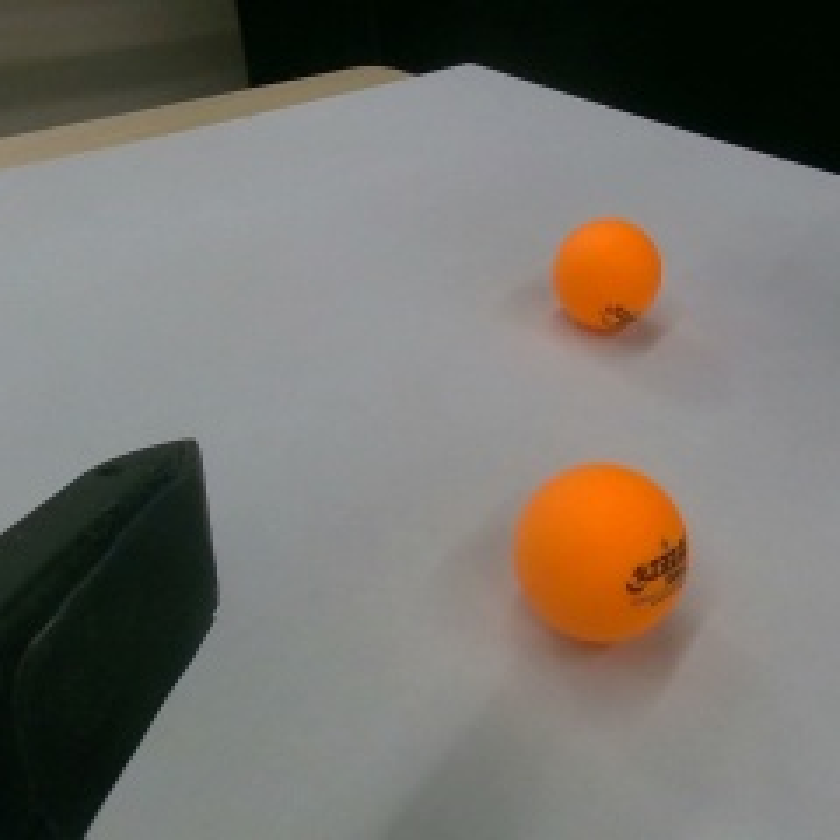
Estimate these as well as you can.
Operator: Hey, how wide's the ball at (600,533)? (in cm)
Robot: 3.7 centimeters
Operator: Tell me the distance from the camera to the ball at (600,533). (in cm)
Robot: 15.7 centimeters
